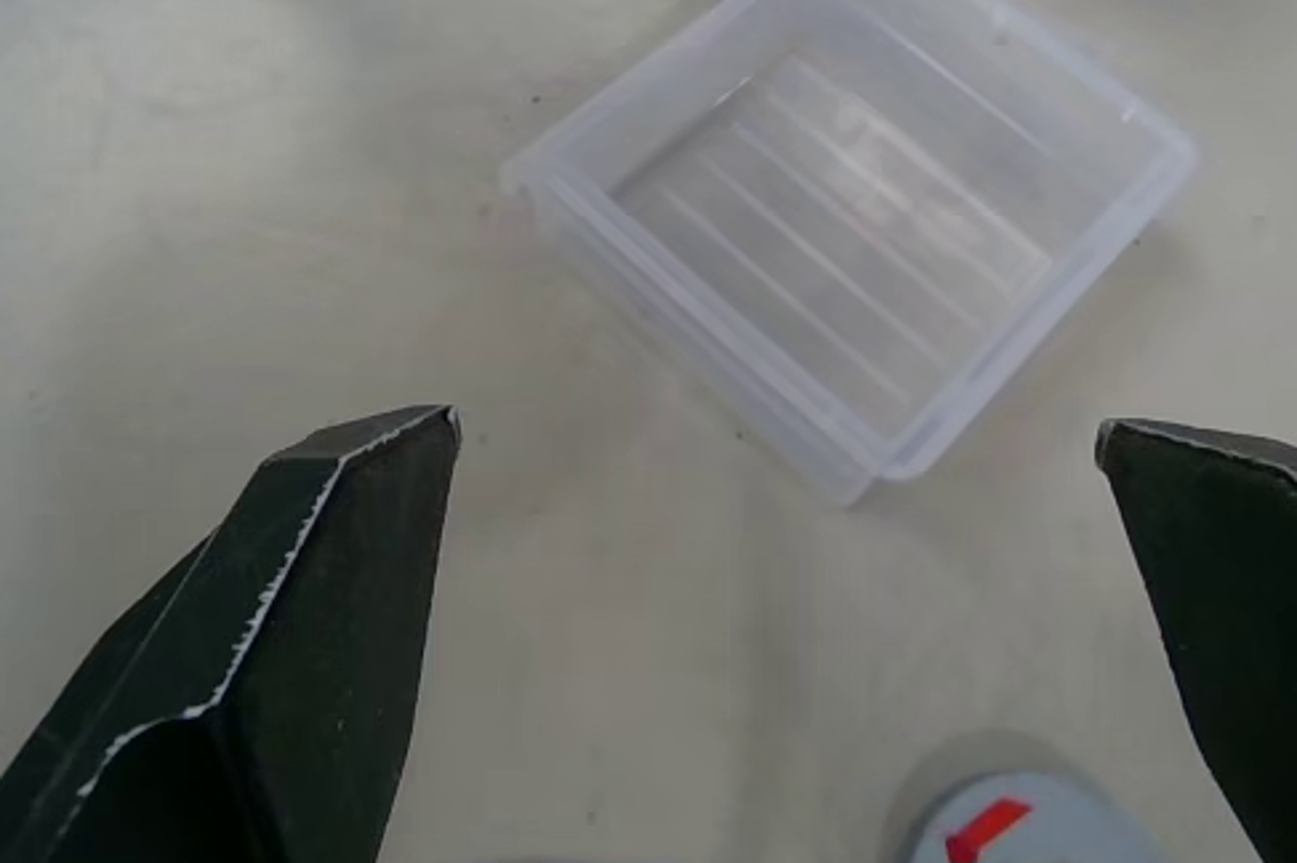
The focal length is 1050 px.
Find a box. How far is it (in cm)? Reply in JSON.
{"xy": [861, 195], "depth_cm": 24.7}
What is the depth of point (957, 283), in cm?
23.8
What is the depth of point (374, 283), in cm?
22.5
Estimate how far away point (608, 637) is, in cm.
19.8
